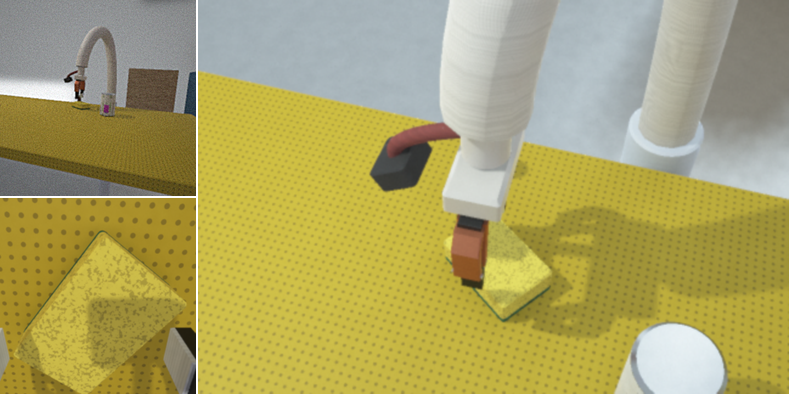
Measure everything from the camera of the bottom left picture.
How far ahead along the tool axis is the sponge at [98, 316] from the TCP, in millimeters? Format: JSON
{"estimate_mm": 26}
